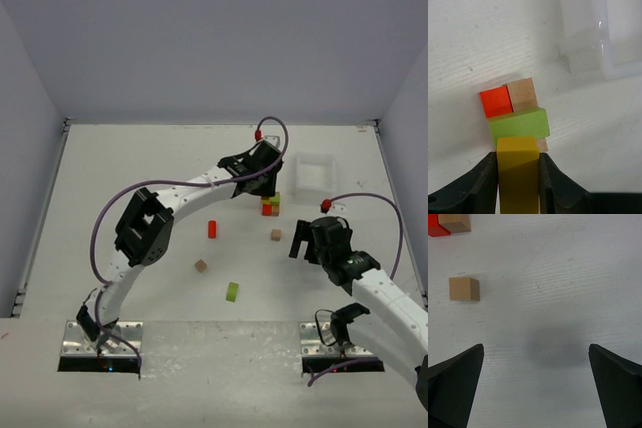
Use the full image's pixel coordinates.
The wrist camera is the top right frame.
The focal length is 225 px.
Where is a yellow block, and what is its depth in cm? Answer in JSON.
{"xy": [518, 178], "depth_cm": 13.6}
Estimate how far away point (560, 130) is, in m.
0.267
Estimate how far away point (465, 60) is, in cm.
22.5
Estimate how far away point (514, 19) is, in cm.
23.2
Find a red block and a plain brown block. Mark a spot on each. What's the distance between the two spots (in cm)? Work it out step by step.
Red block: at (495, 102), depth ≈ 21.4 cm
Plain brown block: at (522, 94), depth ≈ 21.9 cm
Gap in the image plane ≈ 2.7 cm
Depth gap = 21.9 - 21.4 = 0.5 cm
Distance = √(gap in the image plane² + depth gap²) = √(2.7² + 0.5²) = 2.7 cm
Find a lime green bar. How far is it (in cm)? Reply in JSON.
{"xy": [519, 125], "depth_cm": 19.6}
